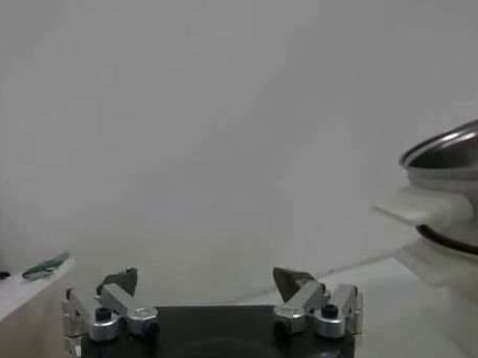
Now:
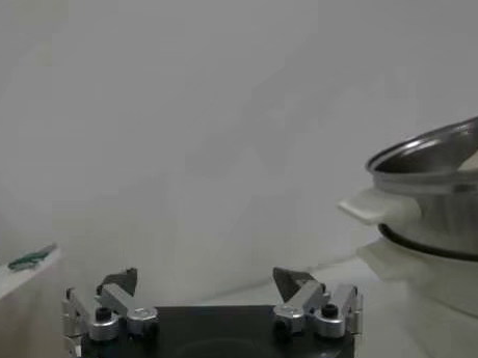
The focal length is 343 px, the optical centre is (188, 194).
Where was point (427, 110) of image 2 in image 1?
[454, 103]
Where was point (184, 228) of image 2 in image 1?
[200, 232]
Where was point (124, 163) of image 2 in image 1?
[137, 166]
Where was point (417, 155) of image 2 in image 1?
[453, 148]
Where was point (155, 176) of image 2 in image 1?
[169, 179]
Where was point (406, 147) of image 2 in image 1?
[443, 140]
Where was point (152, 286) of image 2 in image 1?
[168, 293]
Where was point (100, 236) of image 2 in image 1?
[114, 241]
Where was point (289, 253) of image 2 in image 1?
[310, 256]
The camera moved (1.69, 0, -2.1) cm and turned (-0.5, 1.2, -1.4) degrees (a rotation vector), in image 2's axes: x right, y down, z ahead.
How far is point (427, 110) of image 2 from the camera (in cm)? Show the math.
Same point in image 1: (454, 103)
Lens distortion: small
Without the rotation = (454, 103) rotated by (0.5, -1.2, 1.4) degrees = (445, 108)
Shift in x = 445 - 427 = 18 px
Pixels from centre = 445 - 188 = 257 px
Depth = (focal length · move right - pixels from centre · move ahead) / shift = (343 · 1.69 - 257 · (-2.1)) / 18 = (579.67 - (-539.7)) / 18 = 1119.37 / 18 = 62.2 cm
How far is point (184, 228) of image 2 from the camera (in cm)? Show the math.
Same point in image 1: (200, 232)
Lens distortion: small
Without the rotation = (200, 232) rotated by (0.5, -1.2, 1.4) degrees = (192, 229)
Shift in x = 192 - 184 = 8 px, too small to triangulate
Estimated depth ≈ 71.3 cm
